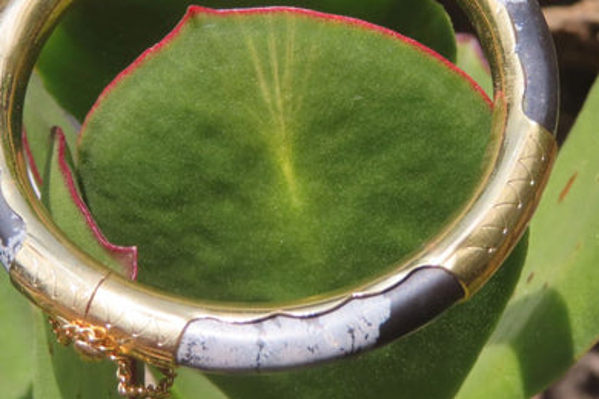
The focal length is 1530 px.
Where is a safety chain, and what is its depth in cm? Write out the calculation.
Pixel: (112, 352)
Opposite edges: (49, 318), (169, 395)
Size in pixels = √((169 − 49)² + (395 − 318)²) = 143 px
True size ≈ 1.6 cm
Distance = focal length × true size / size in pixels = 1530 × 1.6 / 143 = 17.1 cm
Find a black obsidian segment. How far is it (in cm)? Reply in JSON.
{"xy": [524, 29], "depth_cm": 18.7}
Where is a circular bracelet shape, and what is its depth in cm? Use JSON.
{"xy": [291, 319], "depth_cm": 17.0}
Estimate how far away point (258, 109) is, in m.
0.171
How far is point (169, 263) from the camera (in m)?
0.178
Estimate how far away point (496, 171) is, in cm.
17.7
